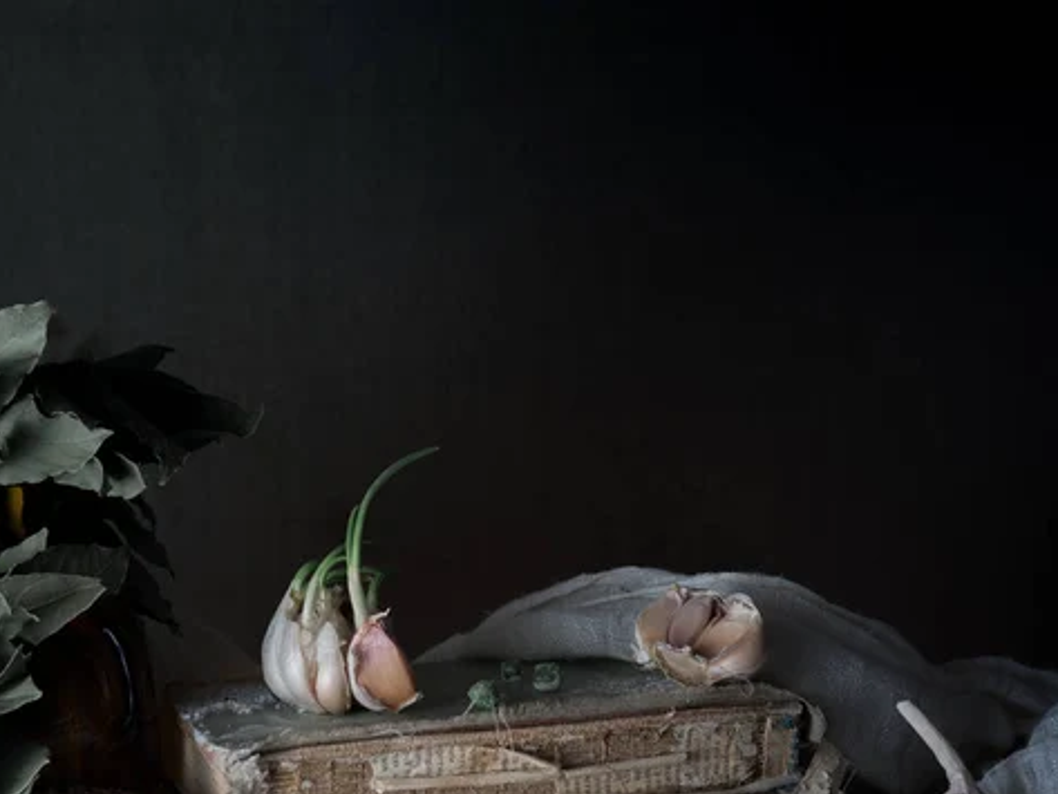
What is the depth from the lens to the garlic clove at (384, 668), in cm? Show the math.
Edge pixels: (364, 621), (400, 712)
Physical size across the line of sight ~ 3.2 cm
Size in the image = sqrt((400 - 364)**2 + (712 - 621)**2) = 98 px
Focal length ~ 2440 px
Distance from the camera = focal length * physical size / size in the image = 2440 * 3.2 / 98 = 79.7 cm
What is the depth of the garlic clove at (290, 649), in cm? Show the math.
Edge pixels: (289, 586), (309, 712)
Physical size across the line of sight ~ 4.2 cm
Size in the image = sqrt((309 - 289)**2 + (712 - 586)**2) = 128 px
Distance from the camera = focal length * physical size / size in the image = 2440 * 4.2 / 128 = 80.1 cm
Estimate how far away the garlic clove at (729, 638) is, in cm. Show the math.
Edge pixels: (734, 593), (734, 681)
Physical size across the line of sight ~ 3.0 cm
Size in the image = 681 - 593 = 88 px
Distance from the camera = focal length * physical size / size in the image = 2440 * 3.0 / 88 = 83.2 cm
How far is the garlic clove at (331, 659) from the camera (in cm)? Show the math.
Edge pixels: (330, 618), (335, 715)
Physical size across the line of sight ~ 3.2 cm
Size in the image = sqrt((335 - 330)**2 + (715 - 618)**2) = 97 px
Distance from the camera = focal length * physical size / size in the image = 2440 * 3.2 / 97 = 80.5 cm
